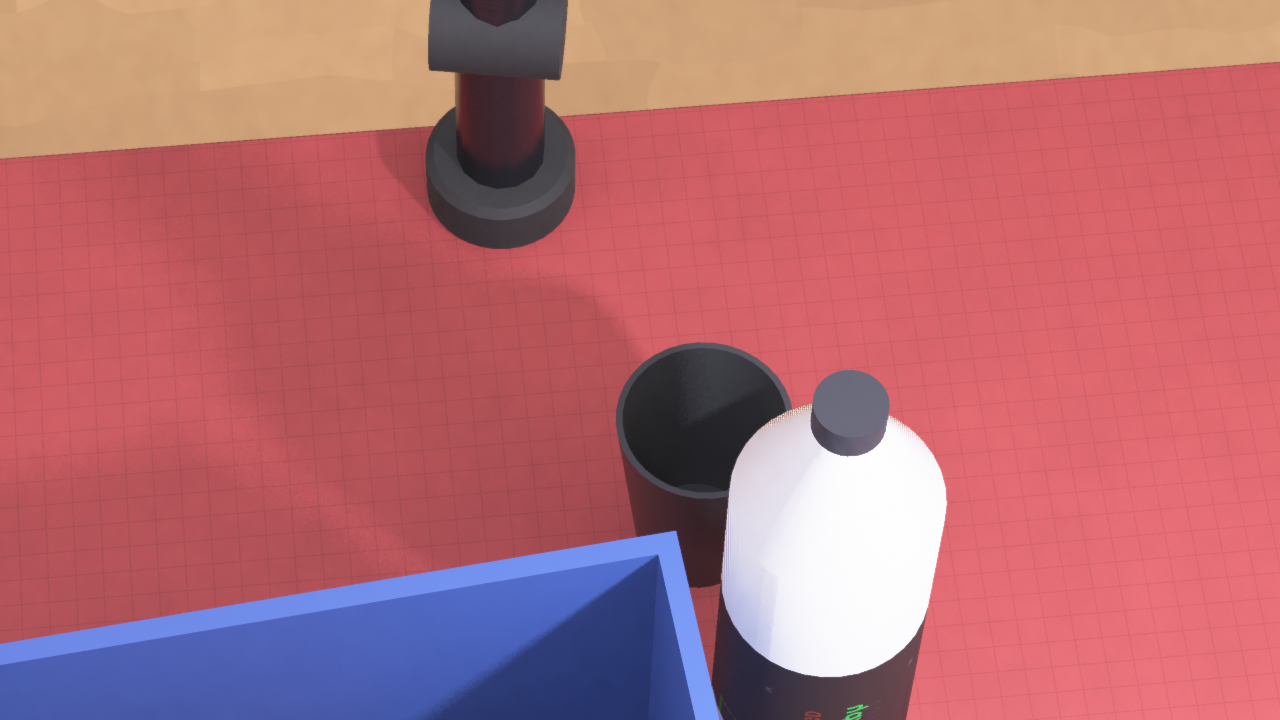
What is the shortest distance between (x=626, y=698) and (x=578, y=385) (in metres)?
0.220

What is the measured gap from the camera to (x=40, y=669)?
163.3 centimetres

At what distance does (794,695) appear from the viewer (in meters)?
1.721

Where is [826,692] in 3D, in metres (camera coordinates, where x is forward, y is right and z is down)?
(1.714, 0.078, 0.139)

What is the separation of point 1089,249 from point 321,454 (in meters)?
0.387

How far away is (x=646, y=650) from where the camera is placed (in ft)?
5.681

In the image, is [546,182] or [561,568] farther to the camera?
[546,182]

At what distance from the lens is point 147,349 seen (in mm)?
1947

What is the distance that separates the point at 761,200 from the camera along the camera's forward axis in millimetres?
1997

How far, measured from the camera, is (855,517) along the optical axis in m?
1.613

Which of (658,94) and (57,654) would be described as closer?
(57,654)

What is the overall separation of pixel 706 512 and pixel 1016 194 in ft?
0.957

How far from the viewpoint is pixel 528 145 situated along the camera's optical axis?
1.931 m

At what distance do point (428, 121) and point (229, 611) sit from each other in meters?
1.335

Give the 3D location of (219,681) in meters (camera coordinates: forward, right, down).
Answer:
(1.675, -0.172, 0.132)

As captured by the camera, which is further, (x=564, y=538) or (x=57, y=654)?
(x=564, y=538)

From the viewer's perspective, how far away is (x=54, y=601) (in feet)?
6.170
